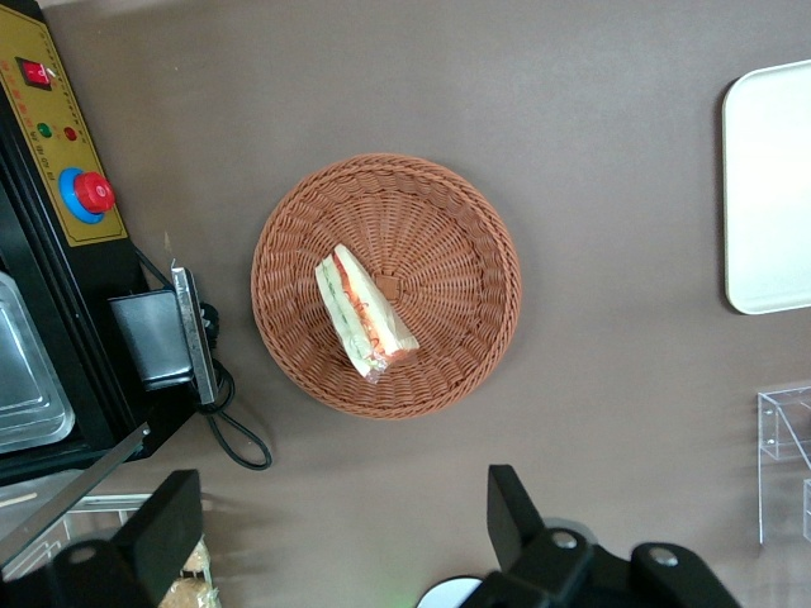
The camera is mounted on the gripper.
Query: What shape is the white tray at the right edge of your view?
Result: The part of it you can see is rectangular with rounded corners.
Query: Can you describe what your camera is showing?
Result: A wrapped sandwich lies in a round woven basket on a plain surface, with a black machine with a yellow control panel on the left, a white tray on the right and your black gripper at the bottom.
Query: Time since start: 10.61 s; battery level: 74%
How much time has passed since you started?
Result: 10.61 seconds have passed since the start.
Query: Estimate the basket @ (442, 215)'s real width, not how big it looks in the image.
Result: 29.3 centimetres
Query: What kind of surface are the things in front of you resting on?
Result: A plain grey-brown surface
